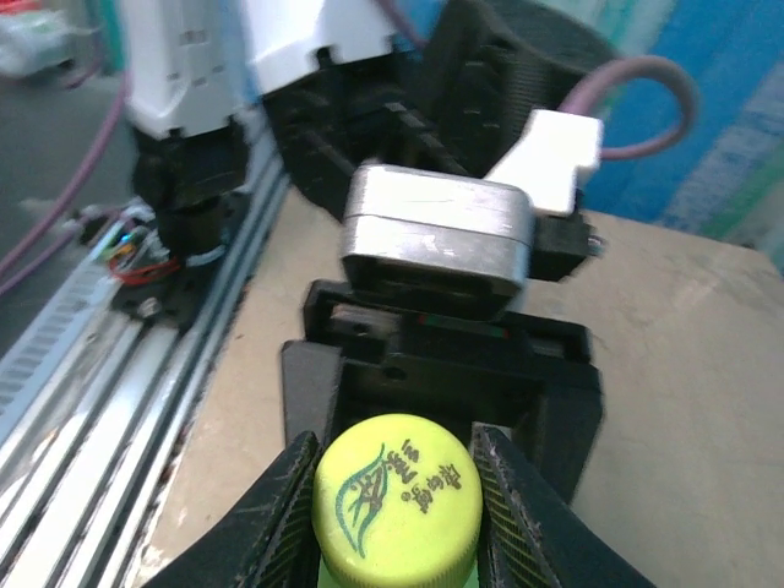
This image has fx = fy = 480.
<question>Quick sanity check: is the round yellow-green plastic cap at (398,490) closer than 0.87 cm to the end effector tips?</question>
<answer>No.</answer>
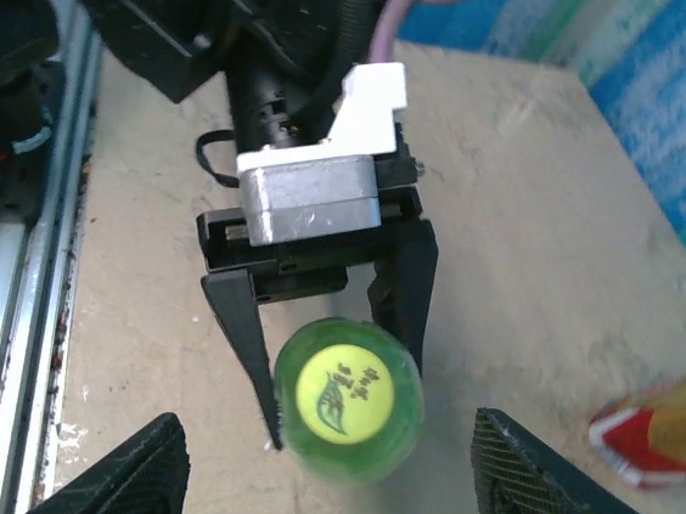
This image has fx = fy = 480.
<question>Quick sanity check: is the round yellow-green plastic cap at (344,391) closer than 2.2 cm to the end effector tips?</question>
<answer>No.</answer>
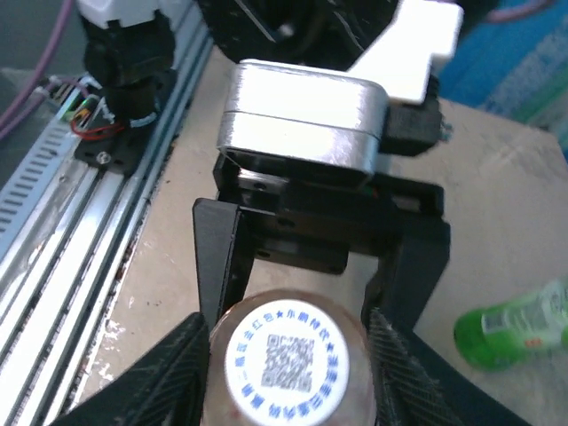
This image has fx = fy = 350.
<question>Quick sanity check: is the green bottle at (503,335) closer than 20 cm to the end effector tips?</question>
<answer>No.</answer>
